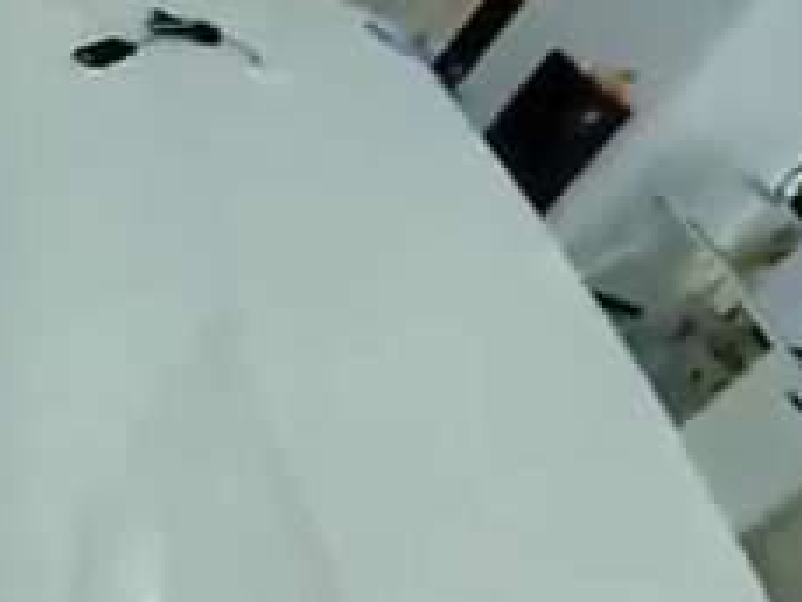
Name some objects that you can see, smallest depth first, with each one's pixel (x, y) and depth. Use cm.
1. black cable: [110, 50]; 86.2 cm
2. black monitor: [558, 120]; 271.6 cm

